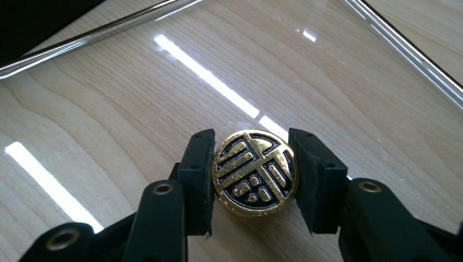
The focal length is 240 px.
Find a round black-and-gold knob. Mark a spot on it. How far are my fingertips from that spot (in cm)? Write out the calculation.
Where the fingertips would meet: pixel (249, 144), depth ≈ 11.2 cm
Round black-and-gold knob: pixel (254, 169), depth ≈ 8.3 cm
Forward = object depth − fingertip depth = 8.3 − 11.2 = -2.9 cm
Right of the fingertips ≈ 0.0 cm
Down from the fingertips ≈ 0.7 cm
Distance = √(forward² + right² + down²) = √((-2.9)² + 0.0² + 0.7²) = 3.0 cm
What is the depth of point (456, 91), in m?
0.135
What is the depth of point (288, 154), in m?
0.086
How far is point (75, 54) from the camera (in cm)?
14.3
